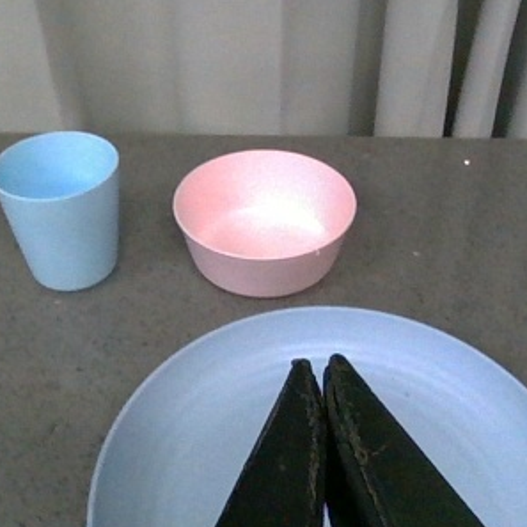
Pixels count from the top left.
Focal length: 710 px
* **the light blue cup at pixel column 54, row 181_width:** 6.5 cm.
